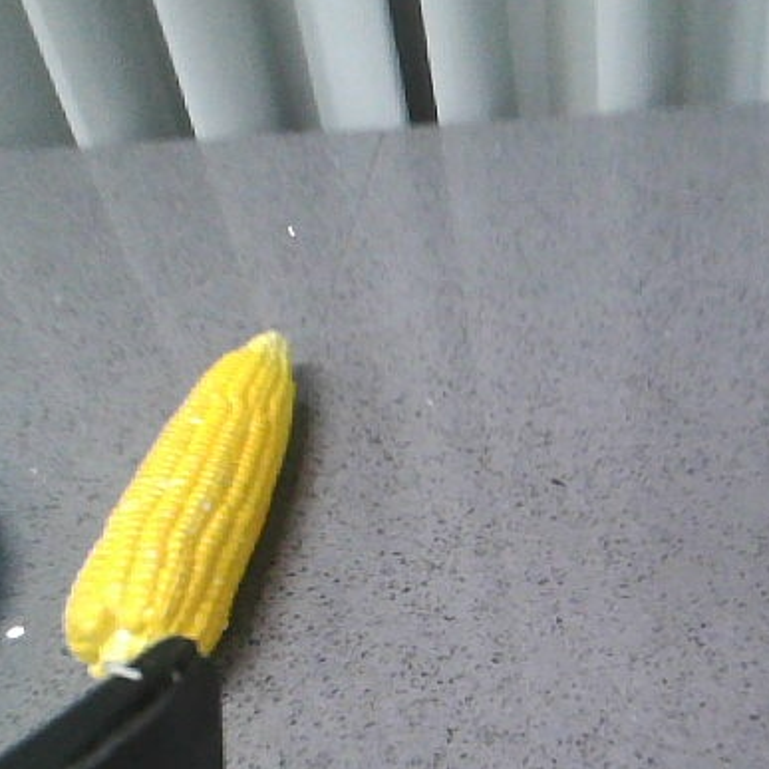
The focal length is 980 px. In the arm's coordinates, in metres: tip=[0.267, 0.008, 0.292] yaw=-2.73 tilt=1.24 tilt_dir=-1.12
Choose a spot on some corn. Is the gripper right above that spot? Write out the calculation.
Corn: pixel (159, 575)
Going straight down, the gripper lands: below the picture
Offset right in the picture ≈ -0.138 m
Offset up in the picture ≈ 0.147 m
Picture right, in the arm's axes = (cos(yaw), sin(yaw)) = (cos(-2.73), sin(-2.73)) = (-0.916, -0.400)
Picture up, in the arm's axes = (-sin(yaw), cos(yaw)) = (0.400, -0.916)
Move = offset right · picture right + offset up · picture up = -0.138 · (-0.916, -0.400) + 0.147 · (0.400, -0.916) = (0.185, -0.079) m
Goal = tip + move = (0.267, 0.008) + (0.185, -0.079) = (0.452, -0.071) m
Distance to move = √(0.185² + (-0.079)²) = 0.201 m
Lined up (within 0.02 m)? 0.201 ≥ 0.02, so no
